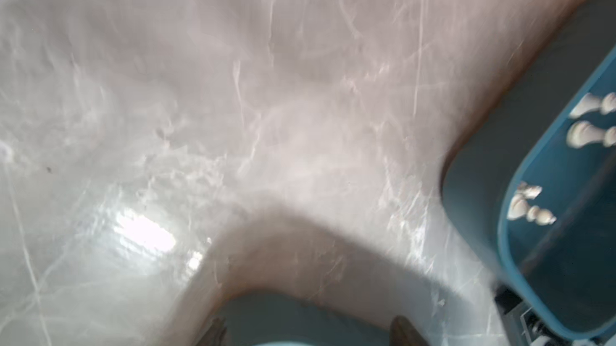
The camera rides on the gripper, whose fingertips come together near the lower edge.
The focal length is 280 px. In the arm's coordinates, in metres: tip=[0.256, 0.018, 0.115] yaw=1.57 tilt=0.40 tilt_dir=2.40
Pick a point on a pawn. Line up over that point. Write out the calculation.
Pawn: pixel (541, 216)
Spot straight below the gripper: (266, 224)
Gap right in the picture ≈ 0.206 m
Gap up in the picture ≈ -0.003 m
Picture right, in the arm's axes = (cos(yaw), sin(yaw)) = (cos(1.57), sin(1.57)) = (0.001, 1.000)
Picture up, in the arm's axes = (-sin(yaw), cos(yaw)) = (-1.000, 0.001)
Move = gap right * picture right + gap up * picture up = 0.206 * (0.001, 1.000) + (-0.003) * (-1.000, 0.001) = (0.003, 0.206) m
Goal = tip + move = (0.256, 0.018) + (0.003, 0.206) = (0.259, 0.224) m
Length of the move = sqrt(0.003^2 + 0.206^2) = 0.206 m
Already lined up (within 0.02 m)? 0.206 >= 0.02, so no
